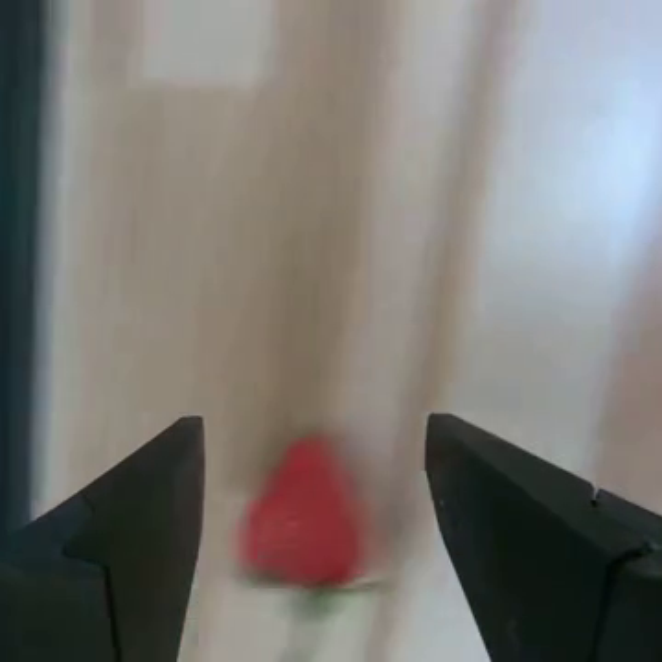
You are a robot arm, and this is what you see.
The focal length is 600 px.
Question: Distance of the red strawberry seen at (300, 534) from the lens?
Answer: 151 mm

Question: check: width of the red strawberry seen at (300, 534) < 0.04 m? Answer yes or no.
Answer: yes

